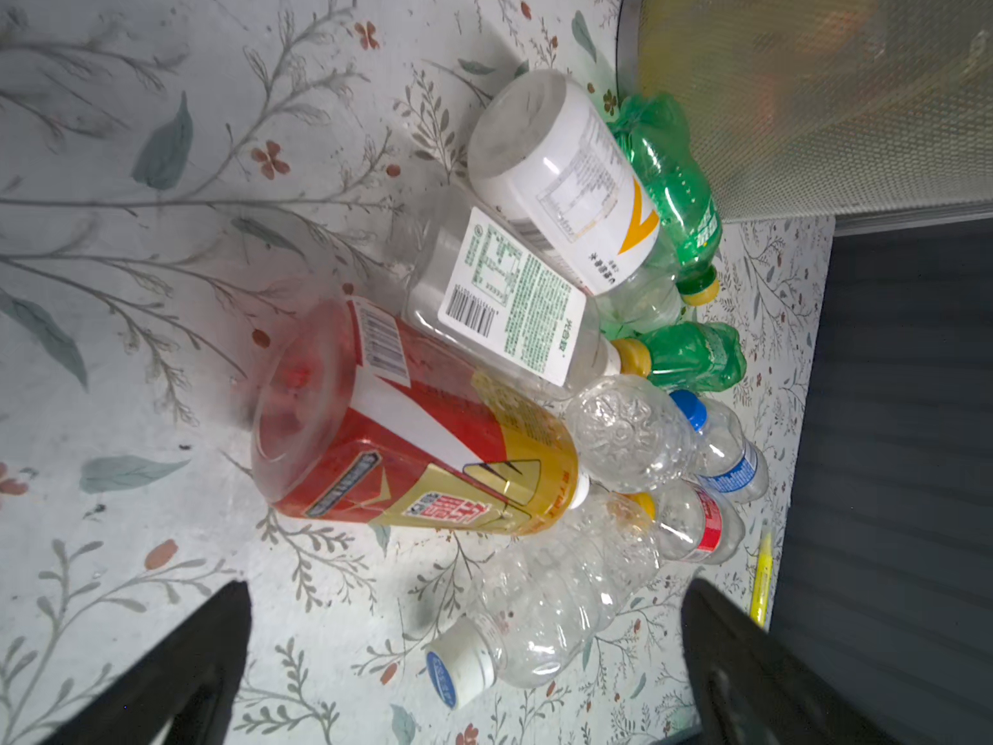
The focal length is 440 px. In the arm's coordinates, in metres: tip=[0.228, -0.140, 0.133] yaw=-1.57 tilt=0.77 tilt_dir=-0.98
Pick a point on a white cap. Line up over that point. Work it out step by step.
White cap: pixel (467, 664)
Spot straight below the gripper: (337, 513)
Error right in the picture ≈ 0.068 m
Error up in the picture ≈ -0.091 m
Picture right, in the arm's axes = (cos(yaw), sin(yaw)) = (cos(-1.57), sin(-1.57)) = (0.001, -1.000)
Picture up, in the arm's axes = (-sin(yaw), cos(yaw)) = (1.000, 0.001)
Move = error right × picture right + error up × picture up = 0.068 × (0.001, -1.000) + (-0.091) × (1.000, 0.001) = (-0.091, -0.068) m
New position = tip + move = (0.228, -0.140) + (-0.091, -0.068) = (0.137, -0.208) m
Distance to move = √((-0.091)² + (-0.068)²) = 0.114 m
Lined up before the move (within 0.02 m)? 0.114 ≥ 0.02, so no
